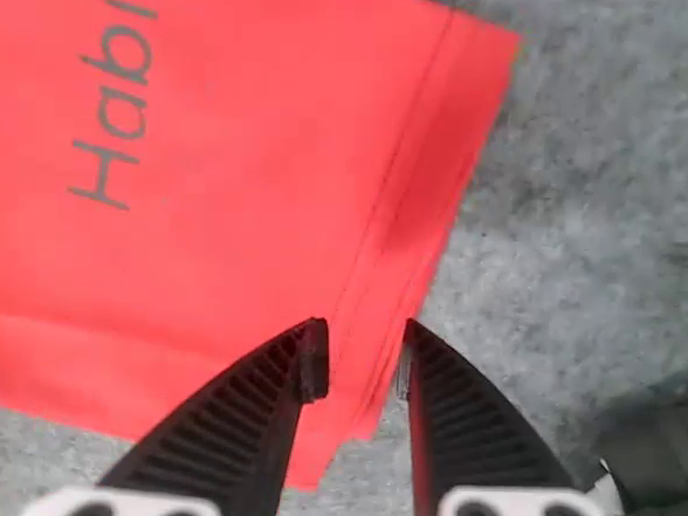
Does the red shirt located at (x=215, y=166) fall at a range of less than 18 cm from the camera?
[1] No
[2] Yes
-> 2
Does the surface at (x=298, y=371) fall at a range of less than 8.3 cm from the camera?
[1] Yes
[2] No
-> 2
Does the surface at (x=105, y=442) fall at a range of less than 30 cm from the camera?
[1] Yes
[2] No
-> 1
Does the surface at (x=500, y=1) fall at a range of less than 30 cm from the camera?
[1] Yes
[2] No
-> 1
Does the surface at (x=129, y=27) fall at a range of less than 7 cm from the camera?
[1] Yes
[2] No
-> 2
